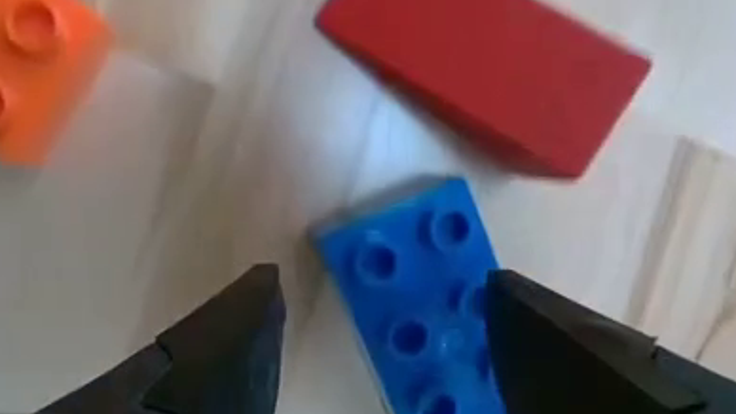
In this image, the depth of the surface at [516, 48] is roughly 13 centimetres.
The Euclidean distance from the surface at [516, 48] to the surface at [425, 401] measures 8 centimetres.
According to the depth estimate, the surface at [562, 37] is 13 centimetres from the camera.
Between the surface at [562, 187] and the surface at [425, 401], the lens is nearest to the surface at [425, 401].
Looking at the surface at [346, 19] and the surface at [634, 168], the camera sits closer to the surface at [346, 19].
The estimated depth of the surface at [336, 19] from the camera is 14 centimetres.
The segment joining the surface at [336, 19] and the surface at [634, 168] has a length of 9 centimetres.
